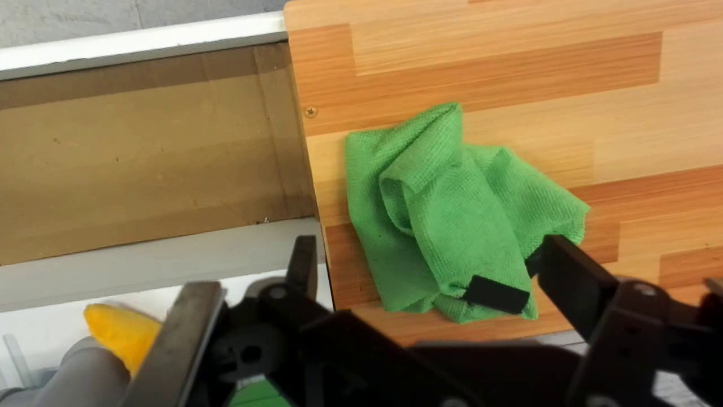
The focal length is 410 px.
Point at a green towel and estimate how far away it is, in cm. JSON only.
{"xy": [455, 208], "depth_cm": 21.2}
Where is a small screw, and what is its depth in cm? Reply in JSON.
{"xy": [277, 293], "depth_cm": 11.2}
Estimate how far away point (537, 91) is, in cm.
24.3
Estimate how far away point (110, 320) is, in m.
0.296
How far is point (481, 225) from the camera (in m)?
0.218
